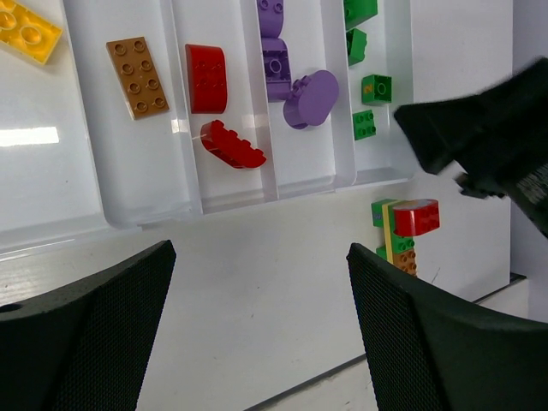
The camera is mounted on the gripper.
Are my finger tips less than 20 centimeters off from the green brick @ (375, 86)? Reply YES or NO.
NO.

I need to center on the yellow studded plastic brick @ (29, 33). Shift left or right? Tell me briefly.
Should be left.

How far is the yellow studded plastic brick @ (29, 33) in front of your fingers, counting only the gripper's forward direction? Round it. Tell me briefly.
17 centimeters or so.

